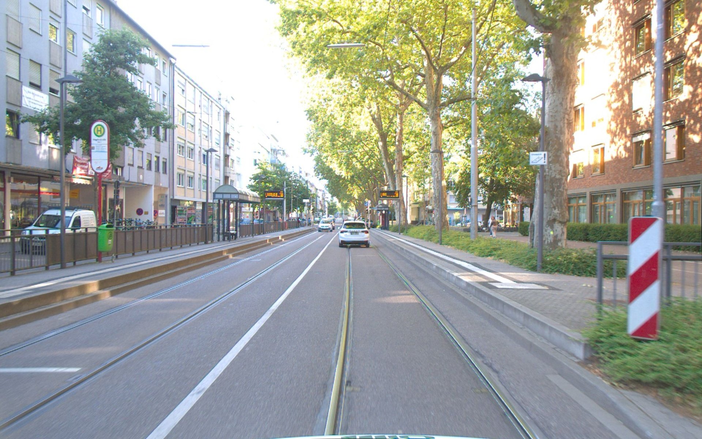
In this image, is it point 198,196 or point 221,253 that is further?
point 198,196

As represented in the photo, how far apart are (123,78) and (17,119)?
557 cm

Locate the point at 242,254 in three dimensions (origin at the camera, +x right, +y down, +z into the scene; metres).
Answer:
(-4.85, 1.56, 25.19)

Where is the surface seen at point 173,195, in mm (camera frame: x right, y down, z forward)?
(-16665, -1752, 53771)

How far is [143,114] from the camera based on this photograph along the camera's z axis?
2872 centimetres

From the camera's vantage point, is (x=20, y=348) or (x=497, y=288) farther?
(x=497, y=288)

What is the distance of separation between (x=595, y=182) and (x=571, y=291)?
3211 centimetres

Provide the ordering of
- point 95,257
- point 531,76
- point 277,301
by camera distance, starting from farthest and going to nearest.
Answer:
point 95,257
point 531,76
point 277,301

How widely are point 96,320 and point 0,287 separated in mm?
3082

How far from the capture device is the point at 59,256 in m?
14.6

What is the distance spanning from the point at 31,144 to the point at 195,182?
31.5 m

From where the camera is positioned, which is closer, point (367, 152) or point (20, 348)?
point (20, 348)

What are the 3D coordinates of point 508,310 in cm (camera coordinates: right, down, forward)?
(224, 134, 874)

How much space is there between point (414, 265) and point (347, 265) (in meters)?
2.23

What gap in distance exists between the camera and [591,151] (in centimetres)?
4004

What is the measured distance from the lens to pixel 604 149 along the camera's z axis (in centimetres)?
3843

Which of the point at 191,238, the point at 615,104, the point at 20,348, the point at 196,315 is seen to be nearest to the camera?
the point at 20,348

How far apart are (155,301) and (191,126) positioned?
173ft

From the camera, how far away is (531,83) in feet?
47.2

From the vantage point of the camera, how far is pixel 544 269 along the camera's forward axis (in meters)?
14.0

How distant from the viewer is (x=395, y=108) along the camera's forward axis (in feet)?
183

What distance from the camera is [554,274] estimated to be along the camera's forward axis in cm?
1332

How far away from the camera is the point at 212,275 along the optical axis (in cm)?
1619
